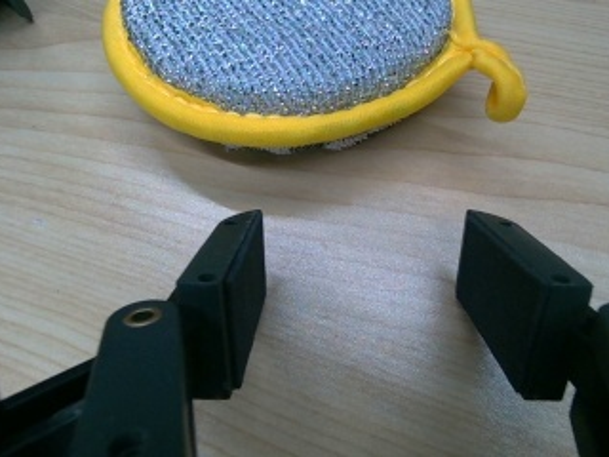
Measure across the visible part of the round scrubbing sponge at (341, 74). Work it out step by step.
Real span ≈ 11.2 cm
Edge pixels: (115, 74), (518, 74)
Apparent span = 518 - 115 = 403 px
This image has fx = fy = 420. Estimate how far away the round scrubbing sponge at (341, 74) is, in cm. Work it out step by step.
Distance from the camera = focal length · real span / apparent span = 420 · 11.2 / 403 = 11.7 cm
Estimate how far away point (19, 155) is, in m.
0.133
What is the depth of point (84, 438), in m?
0.044
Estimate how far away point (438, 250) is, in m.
0.116
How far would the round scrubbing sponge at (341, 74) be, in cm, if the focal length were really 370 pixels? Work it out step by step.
Distance from the camera = focal length · real span / apparent span = 370 · 11.2 / 403 = 10.3 cm
